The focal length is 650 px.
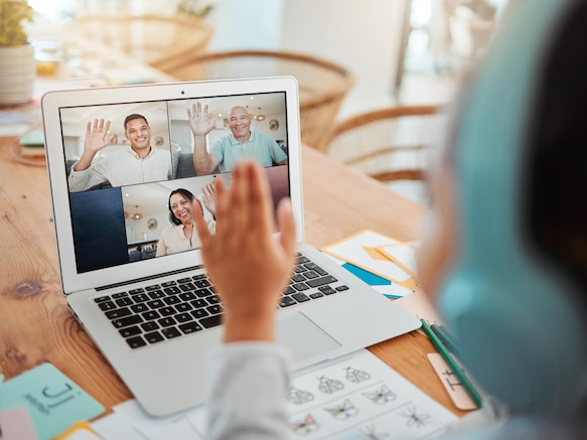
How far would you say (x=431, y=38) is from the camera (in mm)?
4526

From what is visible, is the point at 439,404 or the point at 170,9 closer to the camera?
the point at 439,404

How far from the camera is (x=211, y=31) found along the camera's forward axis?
115 inches

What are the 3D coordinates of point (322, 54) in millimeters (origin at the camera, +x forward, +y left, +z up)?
(4016, -182, 1027)

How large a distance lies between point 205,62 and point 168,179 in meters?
1.78

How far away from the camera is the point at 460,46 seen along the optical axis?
4417mm

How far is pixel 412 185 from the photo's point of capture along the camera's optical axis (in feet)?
6.43

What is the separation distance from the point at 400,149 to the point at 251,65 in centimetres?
121

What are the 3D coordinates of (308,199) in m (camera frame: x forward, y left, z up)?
(1.20, -0.03, 0.04)

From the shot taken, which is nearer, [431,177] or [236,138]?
[431,177]

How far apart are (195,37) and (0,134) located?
5.73 feet

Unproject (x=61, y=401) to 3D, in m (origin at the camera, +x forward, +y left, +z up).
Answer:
(0.65, 0.23, -0.18)

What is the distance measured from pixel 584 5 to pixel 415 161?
1.76 metres

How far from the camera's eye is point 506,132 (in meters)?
0.38

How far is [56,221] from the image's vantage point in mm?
784

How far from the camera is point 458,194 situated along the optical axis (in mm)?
435

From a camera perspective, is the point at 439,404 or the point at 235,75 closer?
the point at 439,404

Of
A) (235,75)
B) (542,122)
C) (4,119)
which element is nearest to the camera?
(542,122)

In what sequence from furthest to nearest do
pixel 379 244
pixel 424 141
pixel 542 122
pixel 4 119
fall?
pixel 424 141
pixel 4 119
pixel 379 244
pixel 542 122

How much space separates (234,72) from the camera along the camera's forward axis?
2613 millimetres

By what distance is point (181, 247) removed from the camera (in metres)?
0.88

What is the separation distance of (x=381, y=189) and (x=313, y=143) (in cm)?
73

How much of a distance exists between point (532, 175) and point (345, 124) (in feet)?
4.28
